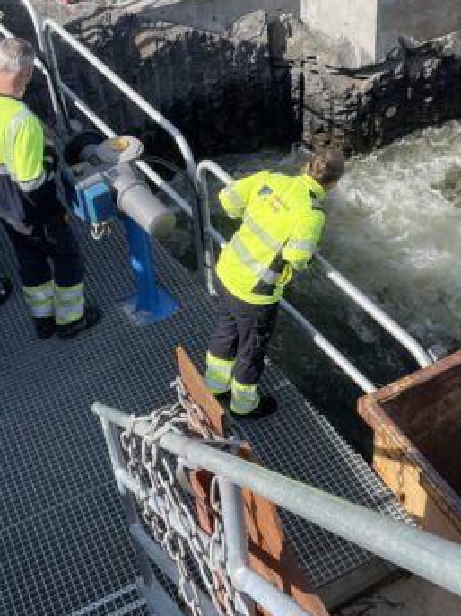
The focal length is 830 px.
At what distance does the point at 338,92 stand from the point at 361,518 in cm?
880

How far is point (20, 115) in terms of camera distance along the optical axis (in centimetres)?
420

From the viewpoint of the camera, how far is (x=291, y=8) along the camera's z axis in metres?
9.33

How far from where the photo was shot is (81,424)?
4.70 meters

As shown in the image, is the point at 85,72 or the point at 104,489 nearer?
the point at 104,489

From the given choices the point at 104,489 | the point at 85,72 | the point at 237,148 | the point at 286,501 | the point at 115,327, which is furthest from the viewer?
the point at 237,148

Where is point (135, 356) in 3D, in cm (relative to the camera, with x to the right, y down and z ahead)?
(-57, 28, 504)

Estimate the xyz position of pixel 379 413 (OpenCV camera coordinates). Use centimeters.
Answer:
(73, 51, 405)

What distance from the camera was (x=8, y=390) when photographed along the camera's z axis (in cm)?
491

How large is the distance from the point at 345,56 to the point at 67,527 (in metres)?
6.73

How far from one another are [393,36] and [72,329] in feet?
19.0

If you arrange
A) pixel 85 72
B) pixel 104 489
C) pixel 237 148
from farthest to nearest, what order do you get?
1. pixel 237 148
2. pixel 85 72
3. pixel 104 489

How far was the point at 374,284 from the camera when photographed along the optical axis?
8392 millimetres

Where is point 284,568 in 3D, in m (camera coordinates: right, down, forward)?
(0.14, 0.66, 2.19)

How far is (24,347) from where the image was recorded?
5.15 metres

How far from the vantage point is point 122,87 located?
5.03m

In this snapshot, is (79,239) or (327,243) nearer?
(79,239)

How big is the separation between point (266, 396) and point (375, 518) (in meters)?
3.58

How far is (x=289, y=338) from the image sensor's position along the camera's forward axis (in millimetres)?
7892

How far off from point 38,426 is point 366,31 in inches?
244

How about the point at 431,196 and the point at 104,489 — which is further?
the point at 431,196

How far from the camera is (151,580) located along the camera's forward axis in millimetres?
3548

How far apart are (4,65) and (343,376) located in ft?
14.7
